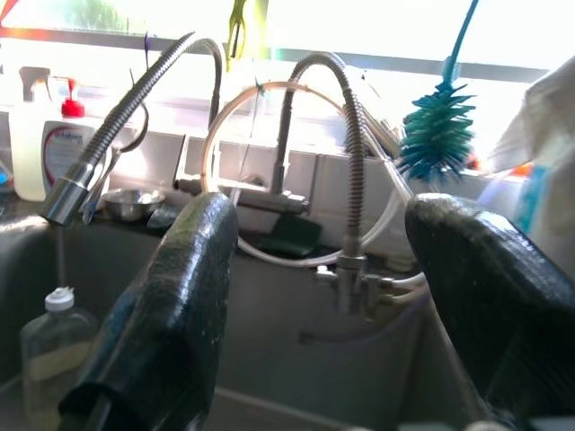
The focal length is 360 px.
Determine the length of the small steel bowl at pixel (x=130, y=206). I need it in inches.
about 3.2 inches

